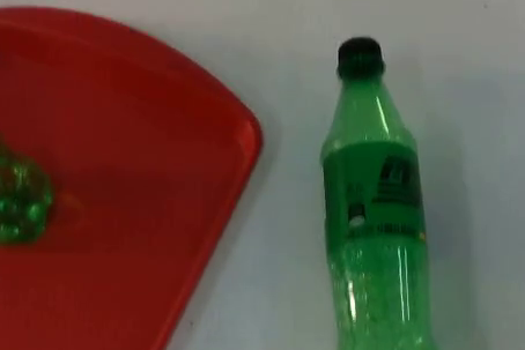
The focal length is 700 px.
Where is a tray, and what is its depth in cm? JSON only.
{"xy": [143, 142], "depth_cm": 48.5}
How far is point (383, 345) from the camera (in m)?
0.371
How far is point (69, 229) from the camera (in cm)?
46.8
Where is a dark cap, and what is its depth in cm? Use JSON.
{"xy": [360, 53], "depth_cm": 44.8}
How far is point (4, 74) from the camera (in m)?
0.512
